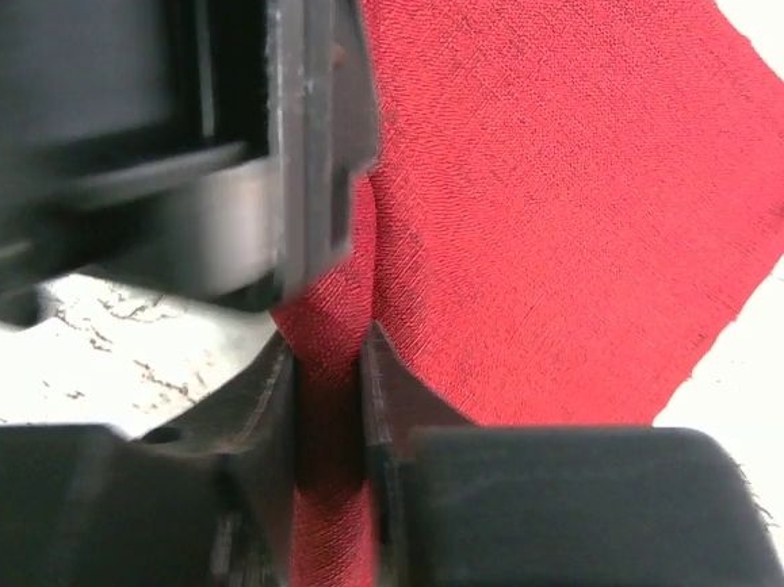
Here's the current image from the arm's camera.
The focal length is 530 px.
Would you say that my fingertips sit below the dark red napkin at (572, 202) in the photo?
yep
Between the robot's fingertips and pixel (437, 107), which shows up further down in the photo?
the robot's fingertips
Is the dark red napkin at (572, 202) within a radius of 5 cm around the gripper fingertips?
nope
